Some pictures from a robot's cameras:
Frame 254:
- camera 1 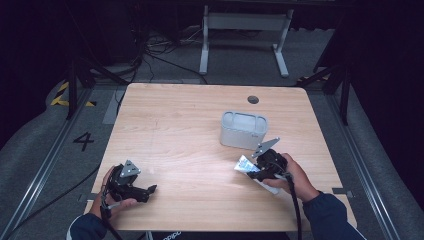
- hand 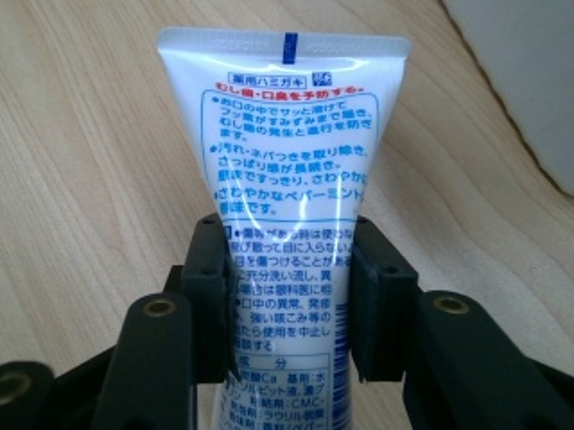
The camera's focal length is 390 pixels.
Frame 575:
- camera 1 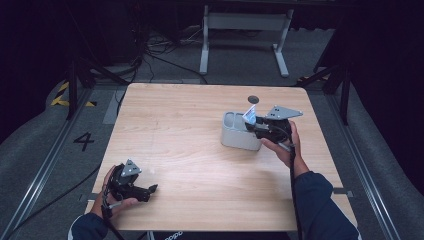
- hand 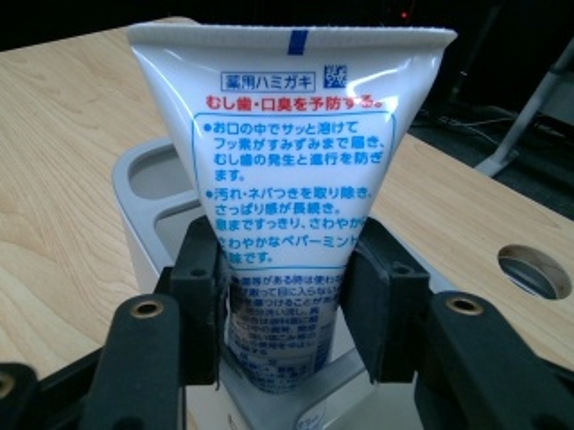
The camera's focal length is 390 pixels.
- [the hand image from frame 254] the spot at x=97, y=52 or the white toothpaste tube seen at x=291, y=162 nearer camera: The white toothpaste tube seen at x=291, y=162.
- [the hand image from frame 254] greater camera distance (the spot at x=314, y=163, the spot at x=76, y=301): The spot at x=76, y=301.
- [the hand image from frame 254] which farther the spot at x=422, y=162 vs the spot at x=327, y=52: The spot at x=422, y=162.
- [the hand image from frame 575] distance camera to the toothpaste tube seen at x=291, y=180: 7.6 cm.
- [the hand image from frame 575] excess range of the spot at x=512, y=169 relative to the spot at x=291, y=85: 159.3 cm.
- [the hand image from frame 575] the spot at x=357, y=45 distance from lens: 7.2 cm.
